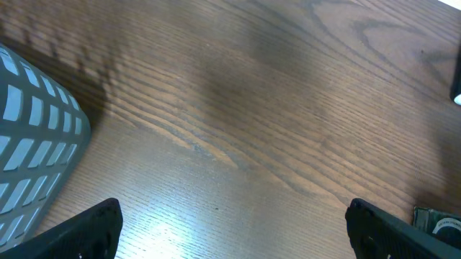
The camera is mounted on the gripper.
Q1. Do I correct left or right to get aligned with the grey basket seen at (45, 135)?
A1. left

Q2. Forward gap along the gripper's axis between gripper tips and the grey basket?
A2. 3.7 inches

